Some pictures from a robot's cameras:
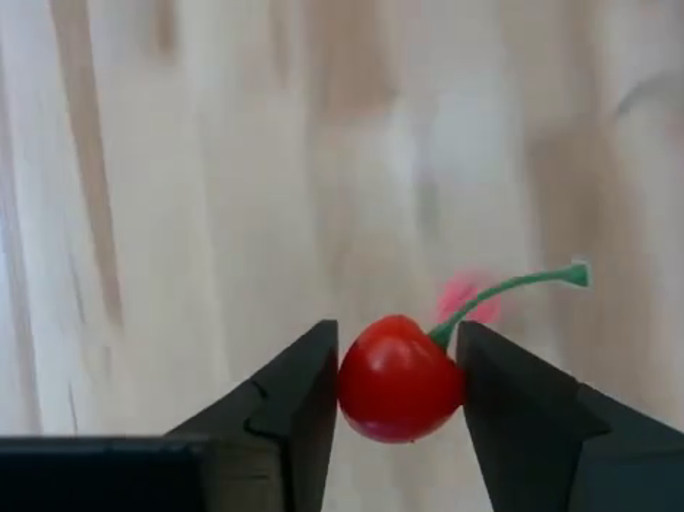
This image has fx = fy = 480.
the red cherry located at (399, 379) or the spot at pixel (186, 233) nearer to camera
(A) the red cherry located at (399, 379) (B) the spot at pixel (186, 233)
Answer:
A
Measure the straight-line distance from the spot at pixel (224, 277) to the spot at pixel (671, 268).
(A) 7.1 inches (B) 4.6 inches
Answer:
A
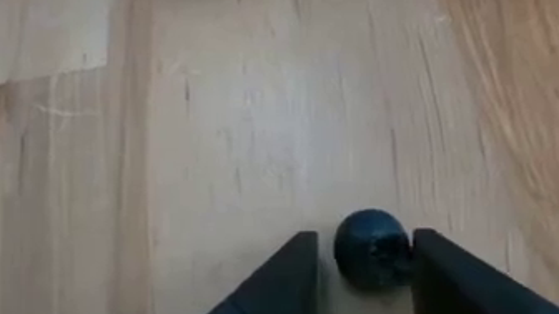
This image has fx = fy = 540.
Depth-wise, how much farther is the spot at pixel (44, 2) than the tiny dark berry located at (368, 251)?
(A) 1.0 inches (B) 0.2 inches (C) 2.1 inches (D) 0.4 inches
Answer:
C
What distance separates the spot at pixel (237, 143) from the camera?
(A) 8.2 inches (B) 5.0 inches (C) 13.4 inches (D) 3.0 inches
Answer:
B
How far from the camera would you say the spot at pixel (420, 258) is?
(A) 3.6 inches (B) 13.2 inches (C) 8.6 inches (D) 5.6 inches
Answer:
A
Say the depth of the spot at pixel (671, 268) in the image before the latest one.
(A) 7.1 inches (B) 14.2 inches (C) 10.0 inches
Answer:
A
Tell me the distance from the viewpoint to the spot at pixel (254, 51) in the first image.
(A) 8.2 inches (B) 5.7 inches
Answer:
A
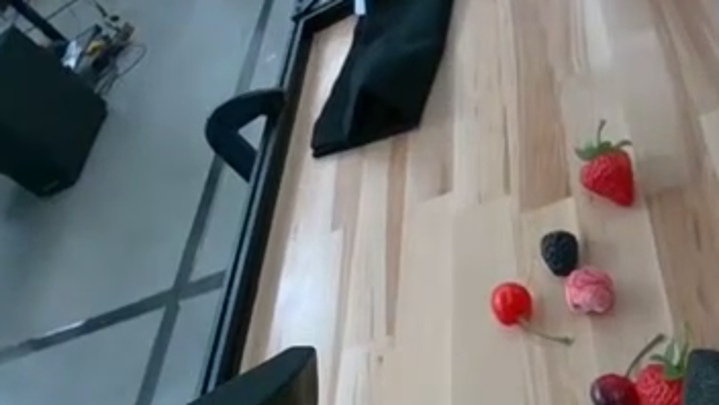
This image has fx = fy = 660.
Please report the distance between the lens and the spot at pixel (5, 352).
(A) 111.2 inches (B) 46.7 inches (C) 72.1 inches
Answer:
A
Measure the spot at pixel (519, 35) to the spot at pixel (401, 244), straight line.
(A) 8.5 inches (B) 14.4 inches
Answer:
A
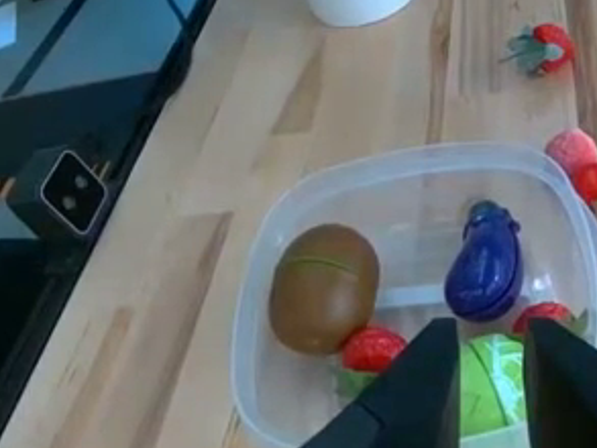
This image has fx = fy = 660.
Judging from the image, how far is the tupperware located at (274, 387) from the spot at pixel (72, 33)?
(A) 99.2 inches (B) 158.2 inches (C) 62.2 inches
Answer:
A
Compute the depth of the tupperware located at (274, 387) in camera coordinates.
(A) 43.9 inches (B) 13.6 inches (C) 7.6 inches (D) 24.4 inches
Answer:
B
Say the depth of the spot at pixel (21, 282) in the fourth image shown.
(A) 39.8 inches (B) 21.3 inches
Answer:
B
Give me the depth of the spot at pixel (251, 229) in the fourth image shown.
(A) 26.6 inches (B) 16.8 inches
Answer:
B
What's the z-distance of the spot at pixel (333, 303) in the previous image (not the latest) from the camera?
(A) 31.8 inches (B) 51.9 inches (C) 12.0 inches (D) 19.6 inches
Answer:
D
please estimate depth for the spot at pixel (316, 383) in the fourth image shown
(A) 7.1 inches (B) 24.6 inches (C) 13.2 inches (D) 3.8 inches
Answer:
C
